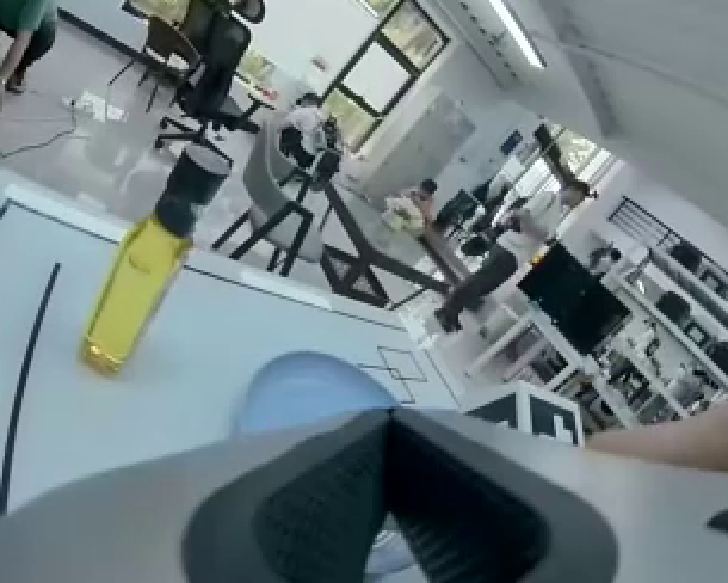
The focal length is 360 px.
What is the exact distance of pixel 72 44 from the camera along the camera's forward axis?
225.2 cm

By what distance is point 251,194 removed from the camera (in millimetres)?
1367

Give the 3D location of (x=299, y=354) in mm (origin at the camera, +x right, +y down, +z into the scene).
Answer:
(-75, 75, 425)

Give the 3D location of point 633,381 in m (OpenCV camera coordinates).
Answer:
(2.606, 0.962, 3.018)

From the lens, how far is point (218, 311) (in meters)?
0.433

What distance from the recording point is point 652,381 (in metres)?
2.690

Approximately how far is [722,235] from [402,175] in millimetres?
4234

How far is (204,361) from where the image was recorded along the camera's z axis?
366mm

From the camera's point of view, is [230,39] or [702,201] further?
[702,201]

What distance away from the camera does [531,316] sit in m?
2.615

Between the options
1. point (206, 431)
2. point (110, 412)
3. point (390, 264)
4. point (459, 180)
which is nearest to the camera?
point (110, 412)

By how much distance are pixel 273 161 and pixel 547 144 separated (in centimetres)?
400.3

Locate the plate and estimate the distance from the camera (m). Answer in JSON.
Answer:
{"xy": [299, 393], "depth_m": 0.413}

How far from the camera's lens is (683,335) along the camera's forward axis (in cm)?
241.5

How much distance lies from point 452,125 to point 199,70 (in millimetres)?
3220

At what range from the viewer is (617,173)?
3.980m

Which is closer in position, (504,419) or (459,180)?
(504,419)

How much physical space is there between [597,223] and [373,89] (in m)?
3.441
